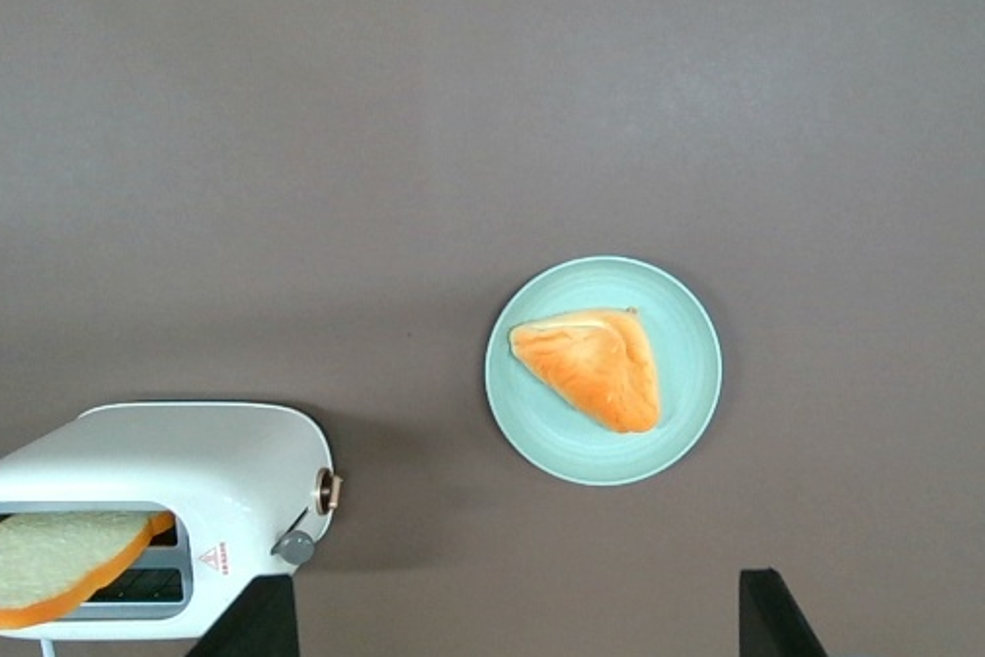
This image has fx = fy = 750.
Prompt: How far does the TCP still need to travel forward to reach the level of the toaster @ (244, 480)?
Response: About 357 mm.

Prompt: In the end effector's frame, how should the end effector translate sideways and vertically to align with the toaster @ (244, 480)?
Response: Left: 222 mm, then down: 114 mm.

